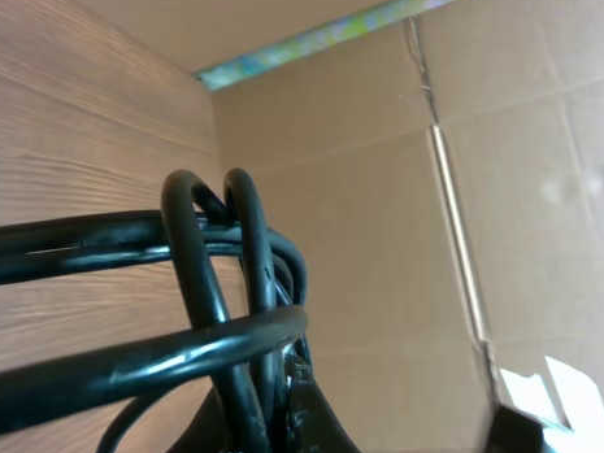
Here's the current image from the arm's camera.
**Question:** please estimate depth for the surface at (357, 355)
Options: 0.792 m | 1.215 m
**Answer:** 0.792 m

**Question:** which one is more distant the surface at (239, 47) or the surface at (547, 268)
Options: the surface at (239, 47) | the surface at (547, 268)
**Answer:** the surface at (239, 47)

**Question:** what's the real distance the surface at (466, 90) to the surface at (547, 268)
Options: 1.441 m | 0.537 m | 0.880 m | 0.328 m
**Answer:** 0.328 m

**Question:** Which one is farther, camera-wise: the surface at (466, 90) or the surface at (217, 166)?
Options: the surface at (466, 90) | the surface at (217, 166)
**Answer:** the surface at (217, 166)

**Question:** I need to know if the surface at (48, 317) is closer than 0.2 m to the camera.
Options: No | Yes
**Answer:** No

**Question:** Quick check: how far is the surface at (48, 317) from the surface at (239, 47)?
Options: 0.608 m | 0.383 m
**Answer:** 0.608 m

**Question:** Would you say the surface at (534, 329) lies more than 0.3 m from where the camera is?
Options: Yes | No
**Answer:** Yes

